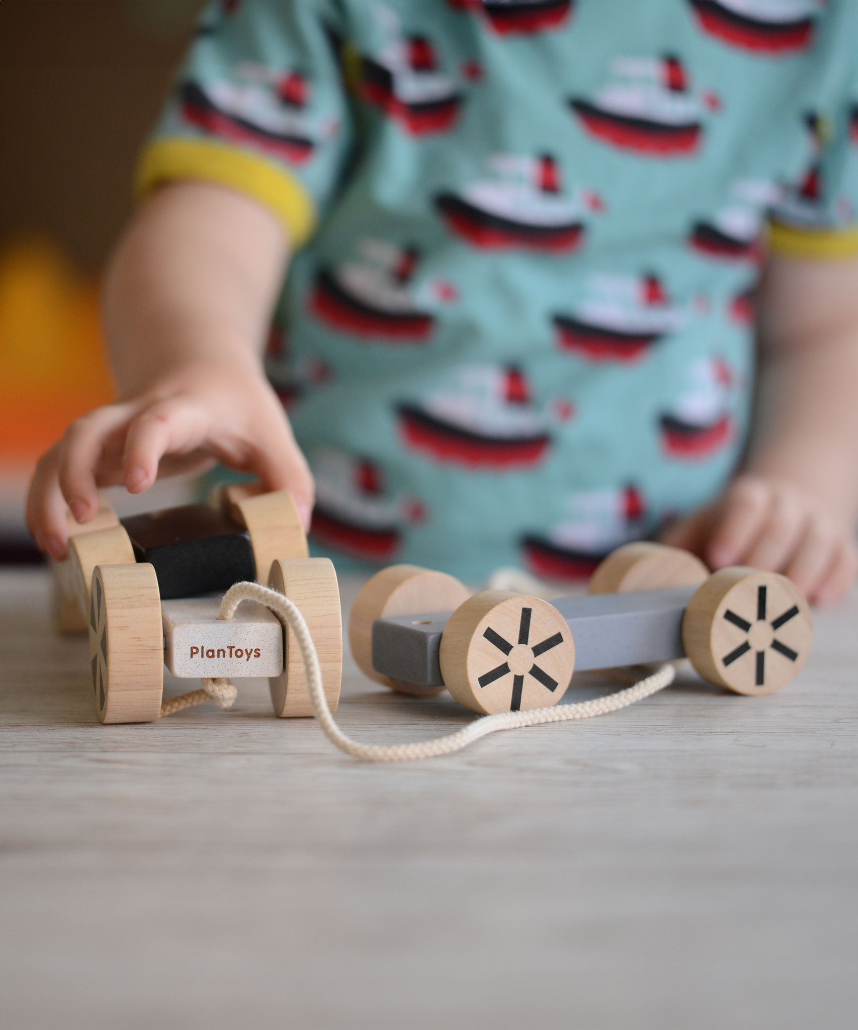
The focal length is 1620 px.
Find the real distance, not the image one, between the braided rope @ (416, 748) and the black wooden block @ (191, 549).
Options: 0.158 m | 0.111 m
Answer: 0.111 m
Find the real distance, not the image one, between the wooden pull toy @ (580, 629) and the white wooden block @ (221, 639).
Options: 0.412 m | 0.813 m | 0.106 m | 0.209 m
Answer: 0.106 m
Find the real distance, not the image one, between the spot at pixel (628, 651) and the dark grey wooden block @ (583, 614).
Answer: 0.019 m
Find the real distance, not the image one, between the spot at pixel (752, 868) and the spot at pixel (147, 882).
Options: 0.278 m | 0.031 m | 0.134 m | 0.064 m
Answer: 0.134 m
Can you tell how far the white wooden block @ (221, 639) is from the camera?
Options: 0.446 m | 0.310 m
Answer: 0.446 m
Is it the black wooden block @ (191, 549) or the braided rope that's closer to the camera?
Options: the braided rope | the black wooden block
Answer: the braided rope
